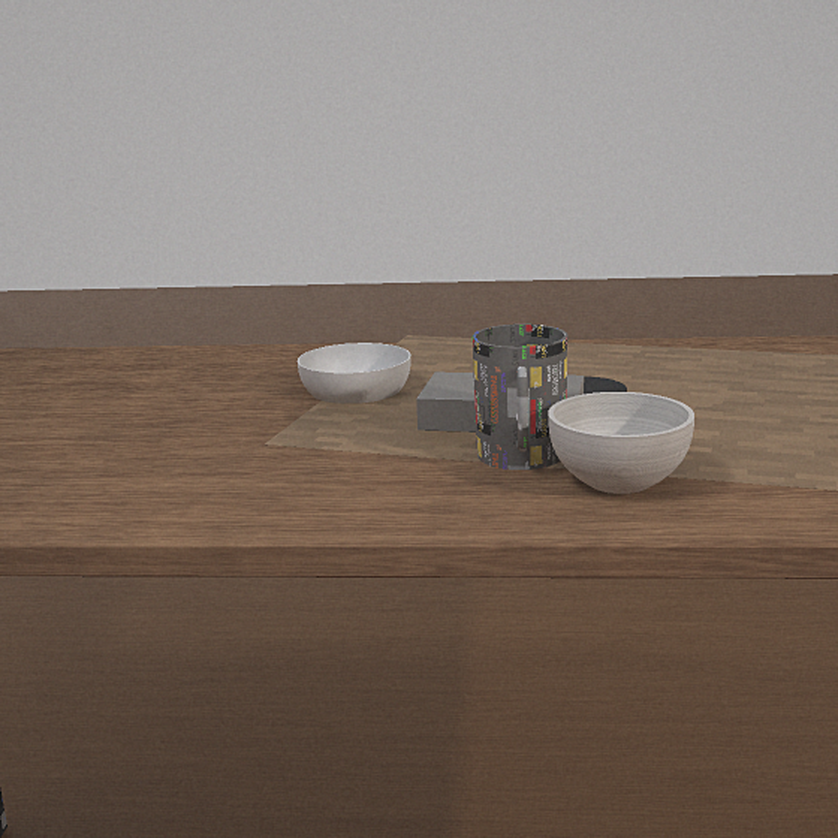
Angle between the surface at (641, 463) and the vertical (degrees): 16°
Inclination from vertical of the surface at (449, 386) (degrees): 90°
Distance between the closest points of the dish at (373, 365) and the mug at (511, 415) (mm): 180 mm
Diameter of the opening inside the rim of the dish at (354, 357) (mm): 126 mm
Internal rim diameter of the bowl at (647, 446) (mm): 116 mm
